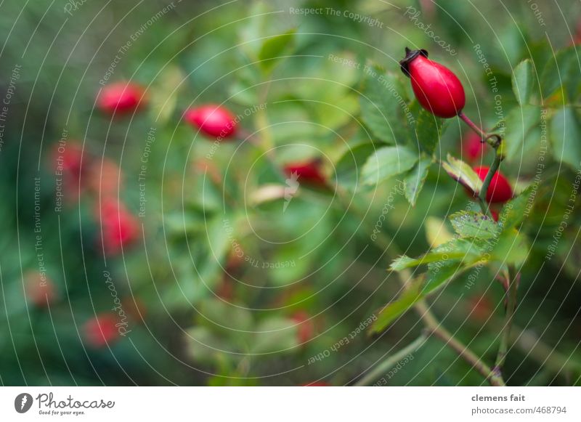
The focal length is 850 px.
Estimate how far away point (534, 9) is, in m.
0.267
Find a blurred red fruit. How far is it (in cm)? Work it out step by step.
Pixel: (117, 226)
Endpoints: (112, 199), (120, 251)
Apparent size = sqrt((120 - 112)^2 + (251 - 199)^2) = 53 px
Real size ≈ 1.9 cm
Depth = focal length * real size / apparent size = 850 * 1.9 / 53 = 30.5 cm
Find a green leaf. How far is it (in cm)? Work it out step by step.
Pixel: (425, 259)
Endpoints: (389, 266), (465, 253)
Apparent size = sqrt((465 - 389)^2 + (266 - 253)^2) = 77 px
Real size ≈ 1.8 cm
Depth = focal length * real size / apparent size = 850 * 1.8 / 77 = 19.9 cm
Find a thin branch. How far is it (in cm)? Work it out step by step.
Pixel: (392, 360)
Endpoints: (356, 385), (427, 335)
Apparent size = sqrt((427 - 356)^2 + (385 - 335)^2) = 87 px
Real size ≈ 2.4 cm
Depth = focal length * real size / apparent size = 850 * 2.4 / 87 = 23.4 cm
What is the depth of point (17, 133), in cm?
33.4
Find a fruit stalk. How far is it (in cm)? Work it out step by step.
Pixel: (507, 320)
Endpoints: (499, 373), (513, 268)
Apparent size = sqrt((513 - 499)^2 + (373 - 268)^2) = 106 px
Real size ≈ 2.7 cm
Depth = focal length * real size / apparent size = 850 * 2.7 / 106 = 21.7 cm
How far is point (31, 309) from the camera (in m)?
0.315
